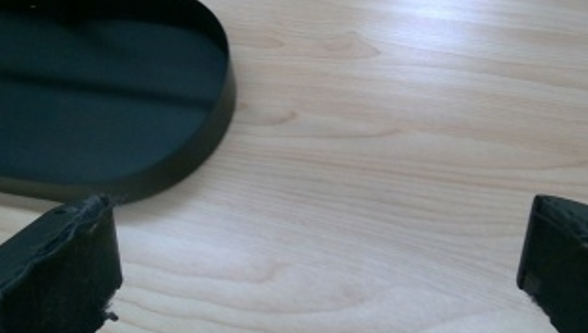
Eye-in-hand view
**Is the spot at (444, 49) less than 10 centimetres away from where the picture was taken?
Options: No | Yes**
No

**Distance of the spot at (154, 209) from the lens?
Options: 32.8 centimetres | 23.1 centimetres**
23.1 centimetres

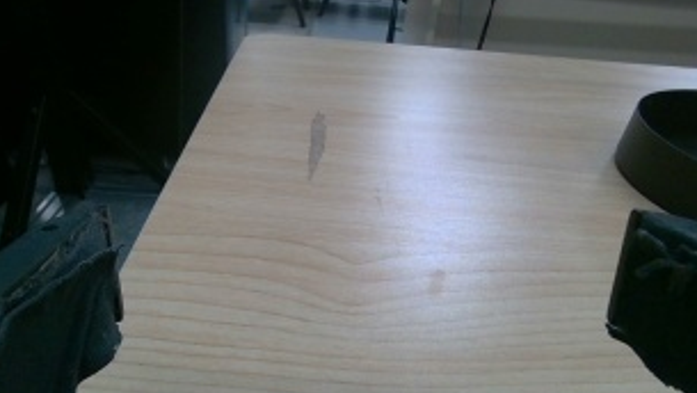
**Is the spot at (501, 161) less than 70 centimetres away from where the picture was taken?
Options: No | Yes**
Yes

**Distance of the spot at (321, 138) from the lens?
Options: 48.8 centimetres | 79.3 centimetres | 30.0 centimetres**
30.0 centimetres

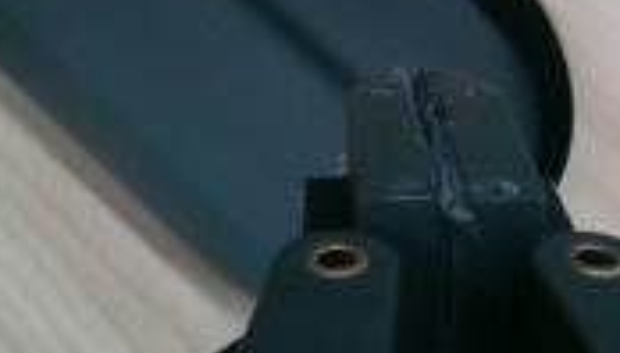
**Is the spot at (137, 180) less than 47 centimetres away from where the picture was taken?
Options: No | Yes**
Yes

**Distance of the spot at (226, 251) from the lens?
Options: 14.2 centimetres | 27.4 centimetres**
27.4 centimetres

